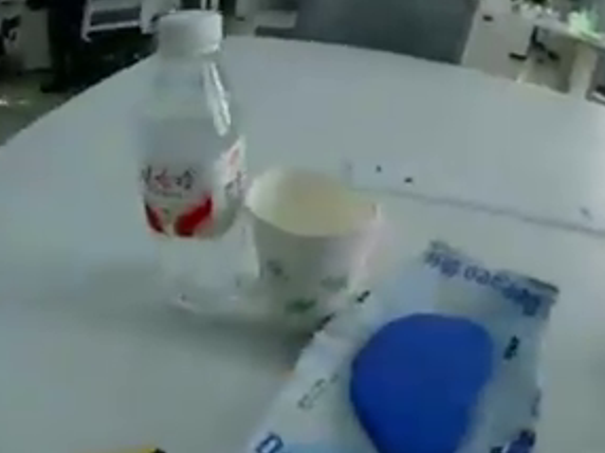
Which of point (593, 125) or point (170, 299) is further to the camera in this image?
point (593, 125)

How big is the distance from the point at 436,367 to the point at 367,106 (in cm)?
44.9

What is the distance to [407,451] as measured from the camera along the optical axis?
0.647ft

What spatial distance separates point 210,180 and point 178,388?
11.7 cm

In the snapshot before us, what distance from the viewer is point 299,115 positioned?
1.889ft

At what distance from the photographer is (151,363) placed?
25.8cm

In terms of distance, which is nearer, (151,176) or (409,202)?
(151,176)

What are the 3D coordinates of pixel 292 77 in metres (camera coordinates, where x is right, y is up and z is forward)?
(-0.024, 0.242, 0.713)

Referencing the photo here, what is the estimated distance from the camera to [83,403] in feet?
0.760

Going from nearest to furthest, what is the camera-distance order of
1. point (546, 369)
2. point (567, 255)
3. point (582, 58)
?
point (546, 369), point (567, 255), point (582, 58)

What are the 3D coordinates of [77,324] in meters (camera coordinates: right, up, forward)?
(-0.161, -0.063, 0.281)

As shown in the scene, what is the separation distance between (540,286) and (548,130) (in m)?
0.427

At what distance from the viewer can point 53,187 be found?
1.402ft

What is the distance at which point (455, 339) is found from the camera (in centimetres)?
25.2

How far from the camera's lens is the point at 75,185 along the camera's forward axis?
430 mm

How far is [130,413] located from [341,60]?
2.447 feet

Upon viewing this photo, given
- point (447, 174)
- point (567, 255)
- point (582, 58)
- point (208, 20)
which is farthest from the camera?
point (582, 58)

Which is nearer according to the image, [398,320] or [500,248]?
[398,320]

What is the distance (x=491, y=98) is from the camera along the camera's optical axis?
2.290 feet

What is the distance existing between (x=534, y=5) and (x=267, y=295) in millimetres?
3673

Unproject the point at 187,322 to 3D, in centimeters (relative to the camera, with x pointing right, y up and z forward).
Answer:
(-7.8, -6.1, 28.6)

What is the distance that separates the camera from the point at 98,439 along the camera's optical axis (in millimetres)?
213

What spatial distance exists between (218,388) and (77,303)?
0.134m
